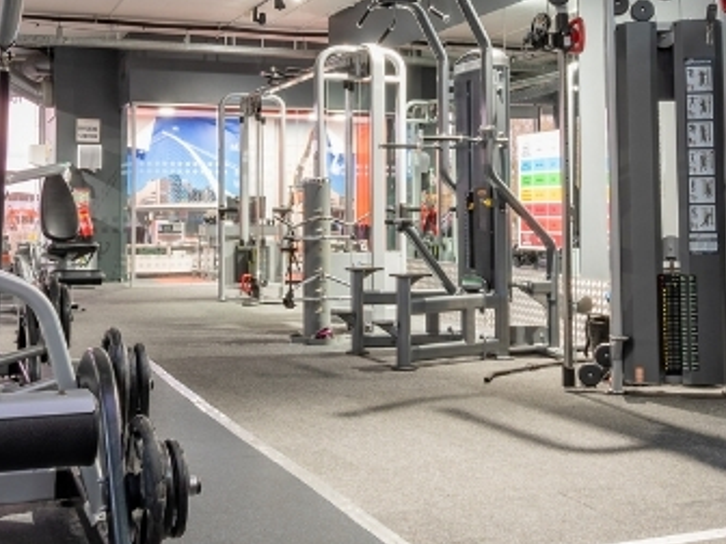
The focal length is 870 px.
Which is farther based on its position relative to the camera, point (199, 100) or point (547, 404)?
point (199, 100)

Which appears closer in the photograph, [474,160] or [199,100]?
[474,160]

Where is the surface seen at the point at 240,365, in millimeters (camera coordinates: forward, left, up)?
(5579, 800, -585)

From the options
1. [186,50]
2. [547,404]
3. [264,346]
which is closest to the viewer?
[547,404]

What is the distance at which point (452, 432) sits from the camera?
3956mm

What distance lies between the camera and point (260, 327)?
7576 mm

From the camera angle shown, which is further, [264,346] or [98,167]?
[98,167]

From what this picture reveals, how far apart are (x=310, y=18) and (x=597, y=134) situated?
5.13 meters

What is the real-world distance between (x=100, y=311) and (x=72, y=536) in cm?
629

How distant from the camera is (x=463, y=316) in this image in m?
6.11

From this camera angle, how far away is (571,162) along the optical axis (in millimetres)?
5210

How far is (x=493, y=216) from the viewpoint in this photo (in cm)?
615

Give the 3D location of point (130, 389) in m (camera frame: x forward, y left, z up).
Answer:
(2.89, 0.79, -0.39)

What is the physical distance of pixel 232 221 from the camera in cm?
1039

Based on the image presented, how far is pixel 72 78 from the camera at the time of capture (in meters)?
12.1

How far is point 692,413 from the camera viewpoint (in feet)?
15.0

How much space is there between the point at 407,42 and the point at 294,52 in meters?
3.28

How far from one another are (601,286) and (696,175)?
2.19 meters

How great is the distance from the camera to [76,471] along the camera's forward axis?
2396 millimetres

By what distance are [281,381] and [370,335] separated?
58.8 inches

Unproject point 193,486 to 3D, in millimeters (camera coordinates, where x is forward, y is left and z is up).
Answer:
(1932, 380, -466)

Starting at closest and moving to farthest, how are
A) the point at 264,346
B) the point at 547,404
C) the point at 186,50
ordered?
the point at 547,404 → the point at 264,346 → the point at 186,50

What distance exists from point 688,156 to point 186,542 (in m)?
3.51
